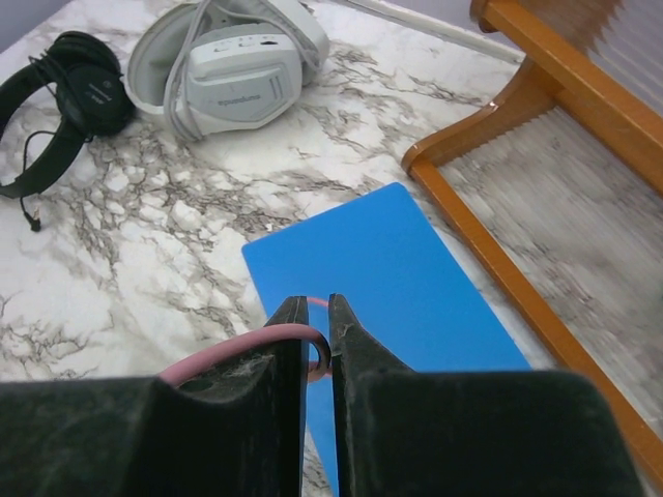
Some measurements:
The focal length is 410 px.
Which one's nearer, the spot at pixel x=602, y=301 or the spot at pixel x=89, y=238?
the spot at pixel x=602, y=301
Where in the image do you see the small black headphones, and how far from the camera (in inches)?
x=73, y=98, 15.4 inches
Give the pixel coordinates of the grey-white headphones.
x=233, y=67
